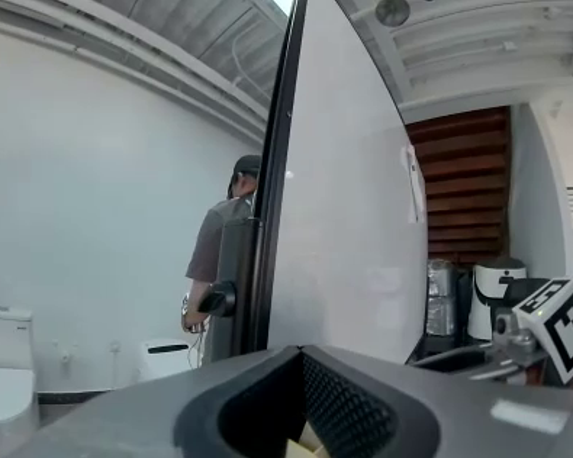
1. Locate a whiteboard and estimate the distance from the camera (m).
(x=350, y=219), 0.29 meters
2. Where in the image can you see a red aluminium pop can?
I can't tell, because I don't see any red aluminium pop can.
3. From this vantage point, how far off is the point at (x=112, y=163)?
1.50 meters.
